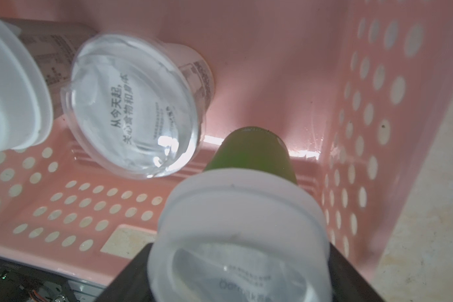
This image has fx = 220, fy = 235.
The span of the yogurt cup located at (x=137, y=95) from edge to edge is 7.2 cm.
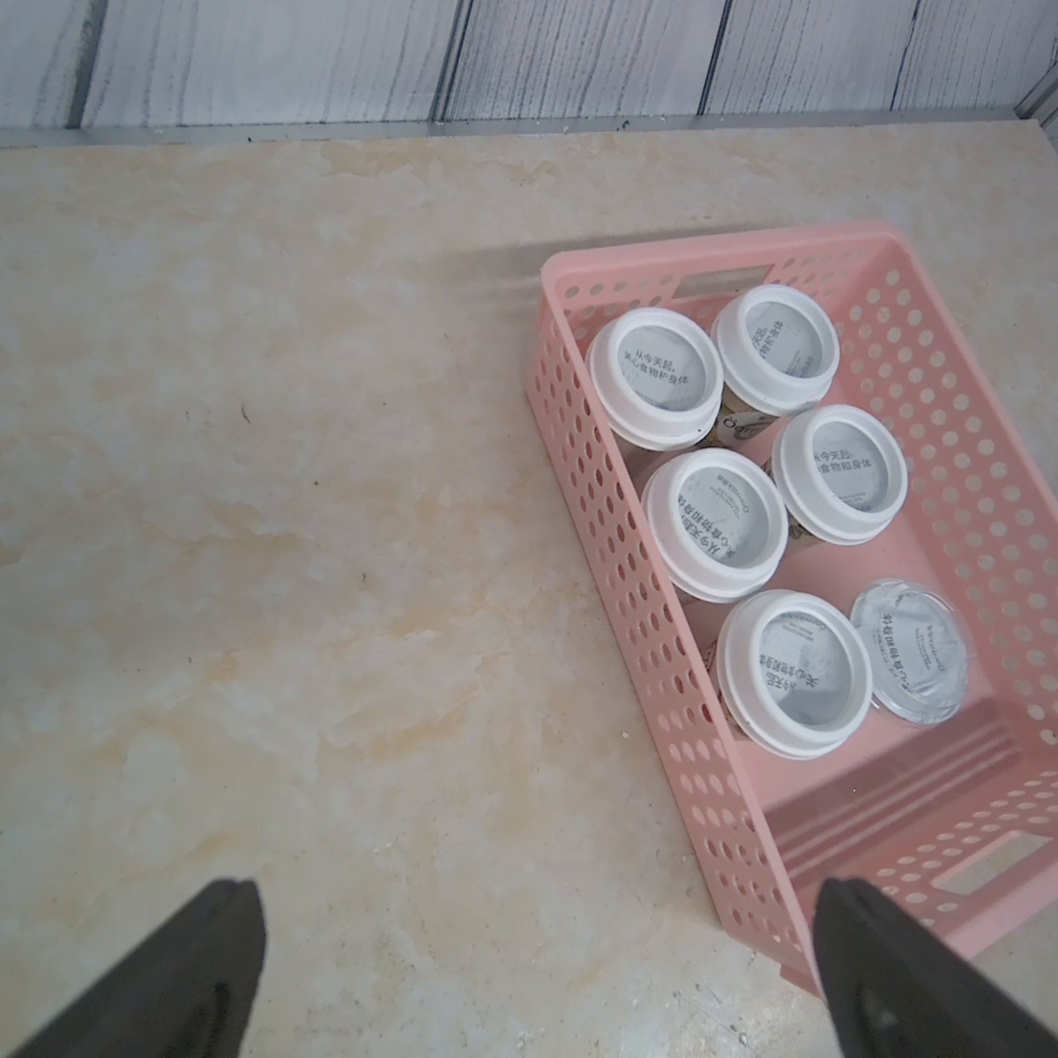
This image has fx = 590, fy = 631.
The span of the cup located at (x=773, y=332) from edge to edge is 6.3 cm.
